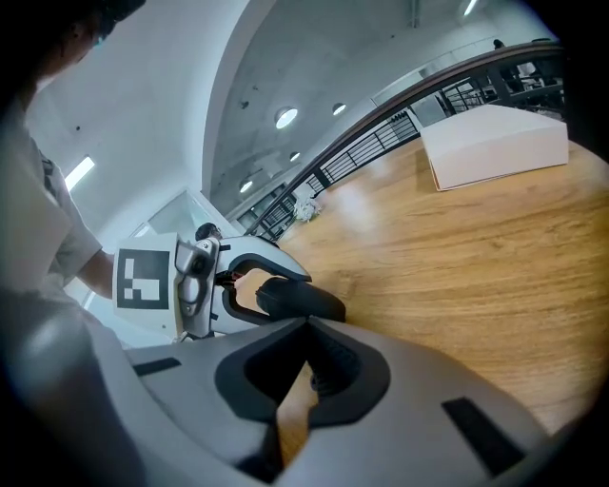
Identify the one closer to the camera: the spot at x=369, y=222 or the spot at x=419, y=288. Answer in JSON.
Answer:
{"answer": "spot at x=419, y=288"}
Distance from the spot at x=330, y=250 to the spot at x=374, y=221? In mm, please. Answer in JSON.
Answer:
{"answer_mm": 103}
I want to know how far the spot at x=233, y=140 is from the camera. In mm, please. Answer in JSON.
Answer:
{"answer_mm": 2759}
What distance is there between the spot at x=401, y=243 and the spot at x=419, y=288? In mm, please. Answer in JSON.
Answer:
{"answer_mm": 75}
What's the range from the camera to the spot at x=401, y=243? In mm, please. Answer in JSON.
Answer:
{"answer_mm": 172}
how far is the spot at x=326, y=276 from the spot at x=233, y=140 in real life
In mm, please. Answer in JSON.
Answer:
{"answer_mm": 4050}
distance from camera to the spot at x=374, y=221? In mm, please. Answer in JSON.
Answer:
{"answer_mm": 254}
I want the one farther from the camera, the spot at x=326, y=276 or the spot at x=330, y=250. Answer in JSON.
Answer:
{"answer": "spot at x=330, y=250"}
